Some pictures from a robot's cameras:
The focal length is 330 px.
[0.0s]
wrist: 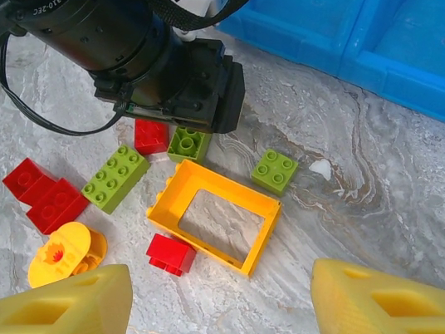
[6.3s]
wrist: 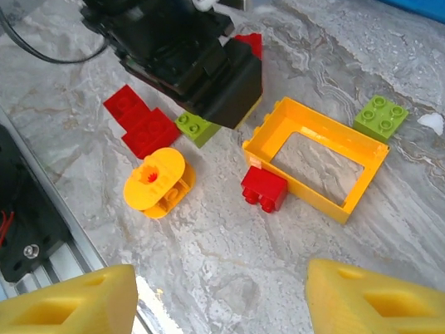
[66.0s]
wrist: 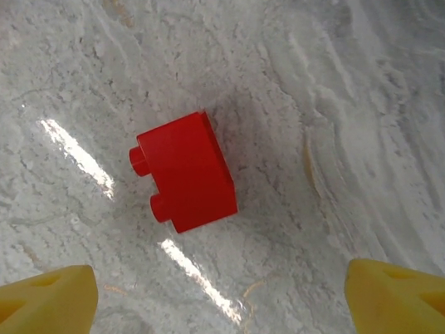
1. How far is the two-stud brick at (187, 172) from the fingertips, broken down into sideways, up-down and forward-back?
0.9 cm left, 2.8 cm up and 1.2 cm forward
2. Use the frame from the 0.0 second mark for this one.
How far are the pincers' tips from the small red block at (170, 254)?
17.8 cm
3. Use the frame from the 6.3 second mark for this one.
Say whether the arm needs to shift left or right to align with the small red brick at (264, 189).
right
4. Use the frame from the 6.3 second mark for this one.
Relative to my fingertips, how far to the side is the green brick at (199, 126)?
1.7 cm left
